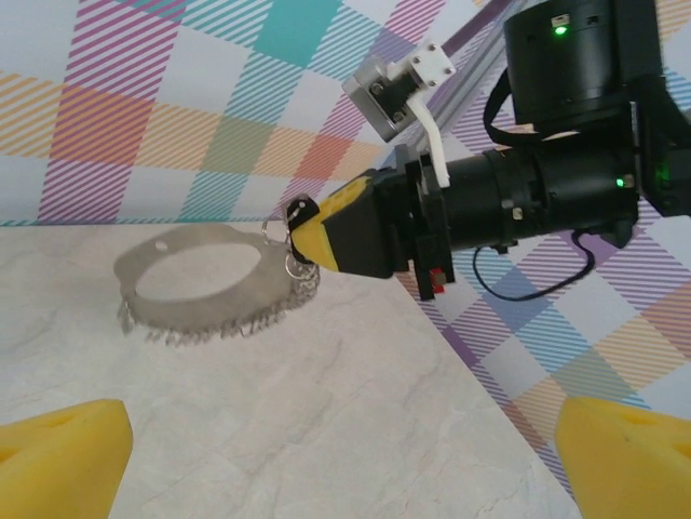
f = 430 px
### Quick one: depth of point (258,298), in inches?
approx. 12.8 in

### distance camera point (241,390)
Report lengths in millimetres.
approx. 466 mm

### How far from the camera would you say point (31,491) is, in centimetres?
approx. 6.6 cm

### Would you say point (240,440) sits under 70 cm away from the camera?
yes

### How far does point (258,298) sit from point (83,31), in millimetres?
approx. 291 mm

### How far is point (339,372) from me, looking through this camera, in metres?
approx. 0.568 m

